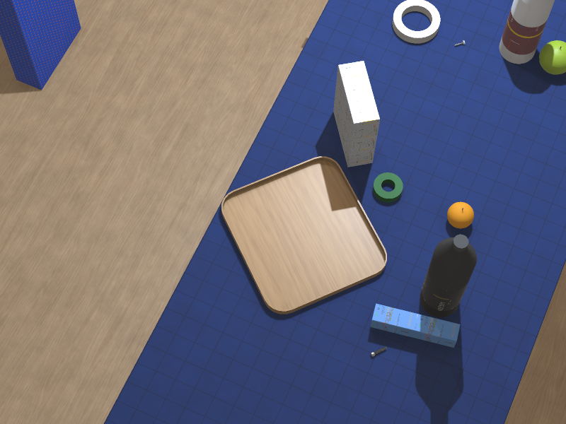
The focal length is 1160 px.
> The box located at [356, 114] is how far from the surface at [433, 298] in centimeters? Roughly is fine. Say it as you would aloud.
forty-three centimetres
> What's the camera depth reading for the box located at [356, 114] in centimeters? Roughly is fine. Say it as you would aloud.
two hundred fifty-two centimetres
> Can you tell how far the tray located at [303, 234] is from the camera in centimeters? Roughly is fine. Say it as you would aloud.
two hundred sixty-two centimetres
